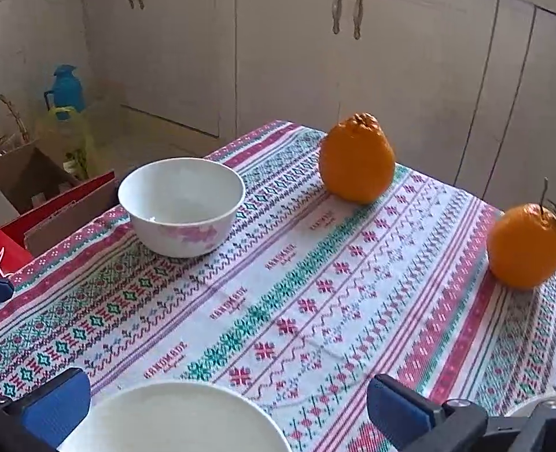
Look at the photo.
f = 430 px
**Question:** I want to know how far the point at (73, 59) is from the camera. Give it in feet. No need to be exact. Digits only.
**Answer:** 5

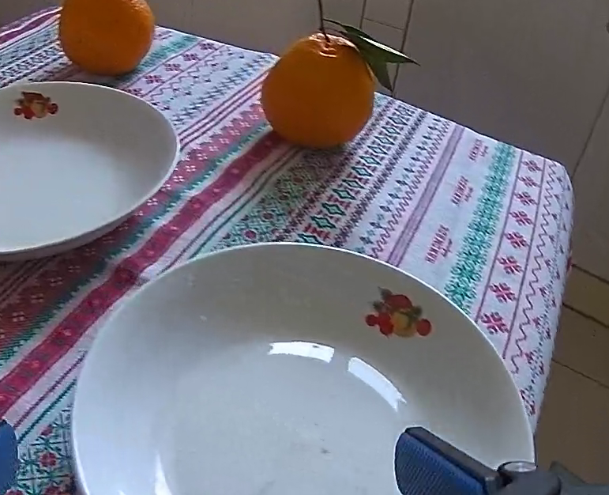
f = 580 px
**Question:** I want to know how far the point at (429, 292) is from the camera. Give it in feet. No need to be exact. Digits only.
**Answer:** 1

